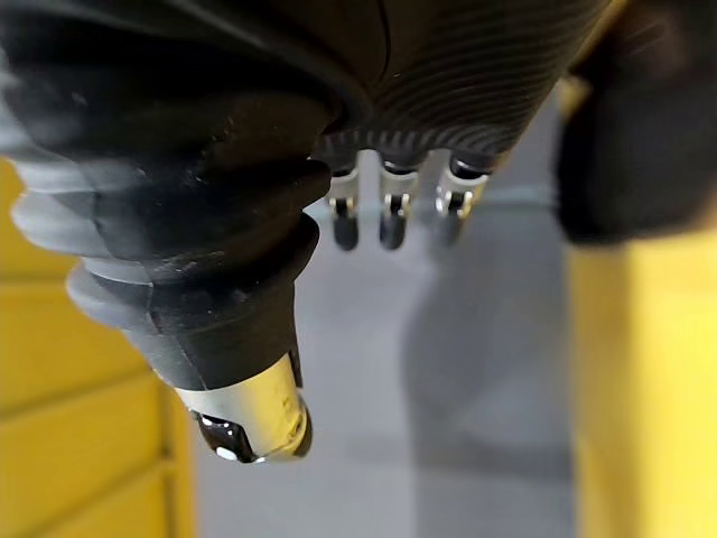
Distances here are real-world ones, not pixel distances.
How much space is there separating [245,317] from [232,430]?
0.149ft

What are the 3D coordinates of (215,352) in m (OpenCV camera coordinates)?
(-0.026, 0.013, 0.066)

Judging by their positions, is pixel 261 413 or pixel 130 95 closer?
pixel 130 95

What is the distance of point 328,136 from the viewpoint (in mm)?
63

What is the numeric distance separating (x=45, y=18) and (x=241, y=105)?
2.0 centimetres

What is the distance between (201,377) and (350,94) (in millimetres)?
59

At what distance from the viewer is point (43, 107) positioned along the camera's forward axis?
3.7 centimetres

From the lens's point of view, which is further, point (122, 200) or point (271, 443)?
point (271, 443)

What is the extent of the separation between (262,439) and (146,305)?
5.3 cm

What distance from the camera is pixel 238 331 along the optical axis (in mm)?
64

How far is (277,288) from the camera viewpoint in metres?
0.061

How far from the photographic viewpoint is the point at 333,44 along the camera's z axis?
0.043 metres

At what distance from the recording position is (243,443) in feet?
0.296

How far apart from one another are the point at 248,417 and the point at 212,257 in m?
0.047

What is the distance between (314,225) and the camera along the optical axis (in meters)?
0.069

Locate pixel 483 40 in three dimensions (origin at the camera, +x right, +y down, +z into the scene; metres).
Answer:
(0.019, -0.035, 0.049)

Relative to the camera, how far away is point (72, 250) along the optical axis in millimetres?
48

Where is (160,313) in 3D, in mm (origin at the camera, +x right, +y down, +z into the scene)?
(-30, 5, 54)

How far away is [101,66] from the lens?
0.035 m

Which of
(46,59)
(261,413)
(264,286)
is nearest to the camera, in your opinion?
(46,59)

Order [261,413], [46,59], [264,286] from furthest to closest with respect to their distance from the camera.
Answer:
[261,413], [264,286], [46,59]

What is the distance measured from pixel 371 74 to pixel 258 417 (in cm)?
7.6

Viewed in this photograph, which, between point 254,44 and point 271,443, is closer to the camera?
point 254,44
